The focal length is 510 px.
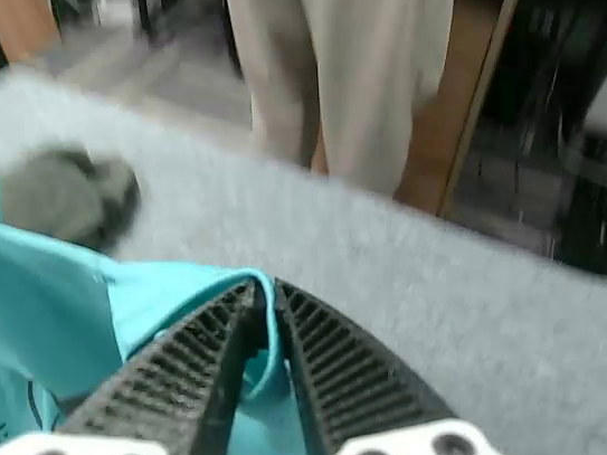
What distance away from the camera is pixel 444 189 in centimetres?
103.4

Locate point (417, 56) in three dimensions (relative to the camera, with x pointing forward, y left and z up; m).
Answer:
(0.653, -0.148, 0.222)

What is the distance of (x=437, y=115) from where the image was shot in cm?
89.0

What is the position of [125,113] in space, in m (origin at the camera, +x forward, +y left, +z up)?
(0.600, 0.212, 0.136)

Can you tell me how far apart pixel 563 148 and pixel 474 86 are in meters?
0.448

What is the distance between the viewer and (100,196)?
1.600 feet

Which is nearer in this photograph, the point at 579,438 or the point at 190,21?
the point at 579,438

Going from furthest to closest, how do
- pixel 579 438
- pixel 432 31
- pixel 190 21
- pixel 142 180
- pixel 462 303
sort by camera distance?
pixel 190 21, pixel 432 31, pixel 142 180, pixel 462 303, pixel 579 438

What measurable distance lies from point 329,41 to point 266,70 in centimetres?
14.9

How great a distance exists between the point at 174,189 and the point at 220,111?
111.4cm

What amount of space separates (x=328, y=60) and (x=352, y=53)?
0.036m

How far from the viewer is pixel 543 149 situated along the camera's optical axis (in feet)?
4.022

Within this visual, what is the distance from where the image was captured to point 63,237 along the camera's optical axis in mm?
468

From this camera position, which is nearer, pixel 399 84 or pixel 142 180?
pixel 142 180

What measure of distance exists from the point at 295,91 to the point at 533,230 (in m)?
0.695

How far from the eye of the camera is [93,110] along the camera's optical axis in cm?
60.7

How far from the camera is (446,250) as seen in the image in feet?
1.545

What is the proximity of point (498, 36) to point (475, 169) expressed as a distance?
56.0cm

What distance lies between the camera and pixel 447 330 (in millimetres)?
427

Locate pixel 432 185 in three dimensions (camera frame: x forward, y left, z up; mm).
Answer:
(1031, -260, 86)

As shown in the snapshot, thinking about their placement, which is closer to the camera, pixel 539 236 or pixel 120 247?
pixel 120 247

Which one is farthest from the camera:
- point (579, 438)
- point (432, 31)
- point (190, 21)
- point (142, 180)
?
point (190, 21)

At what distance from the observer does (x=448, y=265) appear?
18.17 inches
